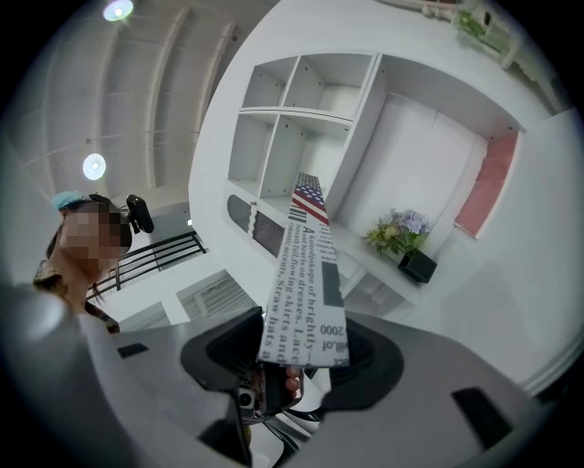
- How far does point 205,331 lie from the point of view of this shot? Reply in plain English.
- Roughly 56 millimetres.
- How far does point 360,337 sit from point 328,292? Reply in plain English.
- 31 millimetres or so.
- i need the depth for point 328,292
Reply in plain English.
- Depth: 79 millimetres.
- What's the camera's distance to point 286,306? Reply in plain English.
- About 68 millimetres from the camera.
- Estimate the real-world distance between point 304,292 and point 286,306. Reply in plain English.
- Roughly 14 millimetres.
